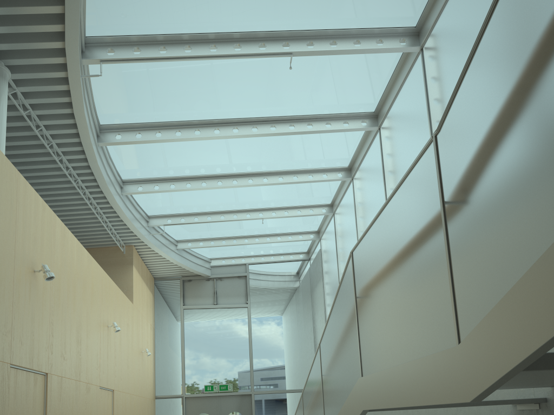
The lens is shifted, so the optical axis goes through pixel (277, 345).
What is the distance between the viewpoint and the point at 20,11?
4.34m

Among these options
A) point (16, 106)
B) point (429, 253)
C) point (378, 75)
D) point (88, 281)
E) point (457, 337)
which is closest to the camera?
point (457, 337)

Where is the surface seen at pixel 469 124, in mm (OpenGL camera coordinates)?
(773, 885, -1843)

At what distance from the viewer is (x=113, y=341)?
28.2ft

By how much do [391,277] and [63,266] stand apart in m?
4.89

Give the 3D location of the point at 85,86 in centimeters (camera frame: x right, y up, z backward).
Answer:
(-247, 333, -591)

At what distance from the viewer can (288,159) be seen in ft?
28.2

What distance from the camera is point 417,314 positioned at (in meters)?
2.42

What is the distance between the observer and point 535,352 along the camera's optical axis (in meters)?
1.48

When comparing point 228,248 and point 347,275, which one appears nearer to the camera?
point 347,275

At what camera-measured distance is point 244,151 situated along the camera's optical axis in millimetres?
8177

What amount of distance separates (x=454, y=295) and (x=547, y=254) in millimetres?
622

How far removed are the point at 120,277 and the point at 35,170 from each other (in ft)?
12.0

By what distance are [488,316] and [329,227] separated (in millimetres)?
10085

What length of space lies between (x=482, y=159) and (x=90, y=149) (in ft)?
20.9

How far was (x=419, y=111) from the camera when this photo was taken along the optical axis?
6007 millimetres

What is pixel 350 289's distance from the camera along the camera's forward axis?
373 cm

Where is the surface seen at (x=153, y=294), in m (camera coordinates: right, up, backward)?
(-3.62, 1.48, -13.51)

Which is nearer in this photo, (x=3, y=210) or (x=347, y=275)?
(x=347, y=275)

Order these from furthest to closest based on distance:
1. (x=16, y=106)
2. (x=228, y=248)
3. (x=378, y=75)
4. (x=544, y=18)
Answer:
1. (x=228, y=248)
2. (x=378, y=75)
3. (x=16, y=106)
4. (x=544, y=18)

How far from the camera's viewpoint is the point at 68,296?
6292 mm

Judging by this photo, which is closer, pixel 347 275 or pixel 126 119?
pixel 347 275

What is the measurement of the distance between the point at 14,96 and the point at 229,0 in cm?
278
